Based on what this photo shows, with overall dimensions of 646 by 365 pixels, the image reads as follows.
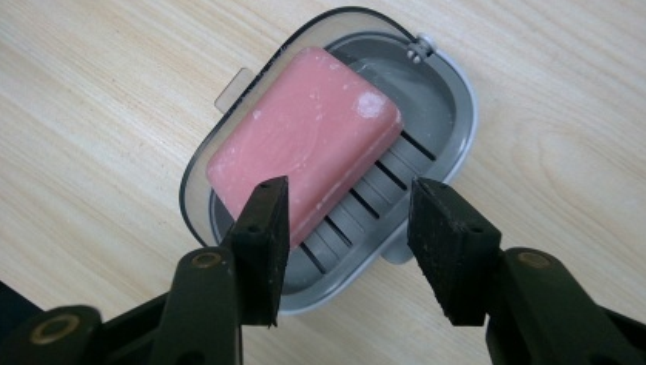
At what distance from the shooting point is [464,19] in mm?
171

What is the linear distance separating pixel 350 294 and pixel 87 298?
16.6cm

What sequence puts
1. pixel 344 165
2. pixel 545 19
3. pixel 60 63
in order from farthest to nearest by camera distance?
pixel 60 63 > pixel 545 19 > pixel 344 165

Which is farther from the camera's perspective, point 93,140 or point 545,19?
point 93,140

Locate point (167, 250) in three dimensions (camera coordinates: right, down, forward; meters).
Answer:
(-0.094, 0.041, 0.200)

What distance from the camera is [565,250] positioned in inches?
7.07

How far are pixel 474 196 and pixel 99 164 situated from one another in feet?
0.709

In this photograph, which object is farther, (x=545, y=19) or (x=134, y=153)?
(x=134, y=153)

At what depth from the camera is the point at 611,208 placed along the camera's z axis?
6.91 inches

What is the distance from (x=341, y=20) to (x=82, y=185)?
0.588ft

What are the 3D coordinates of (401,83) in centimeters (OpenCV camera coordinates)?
(3.6, -4.5, 15.3)

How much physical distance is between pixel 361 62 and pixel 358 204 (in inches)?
2.67

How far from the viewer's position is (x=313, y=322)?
0.645 ft

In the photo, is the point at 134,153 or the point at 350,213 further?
the point at 134,153

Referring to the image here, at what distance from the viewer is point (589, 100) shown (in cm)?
17.1

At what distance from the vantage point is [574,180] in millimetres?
176

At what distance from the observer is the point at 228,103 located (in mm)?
186

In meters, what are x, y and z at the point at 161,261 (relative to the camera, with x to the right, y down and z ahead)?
(-0.098, 0.048, 0.201)

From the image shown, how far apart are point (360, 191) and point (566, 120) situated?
11.6 cm

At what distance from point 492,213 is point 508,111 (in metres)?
0.054

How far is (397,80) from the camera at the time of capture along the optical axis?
6.06 inches

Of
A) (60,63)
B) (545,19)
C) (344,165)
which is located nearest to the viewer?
(344,165)

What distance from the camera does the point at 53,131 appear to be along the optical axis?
19.8cm
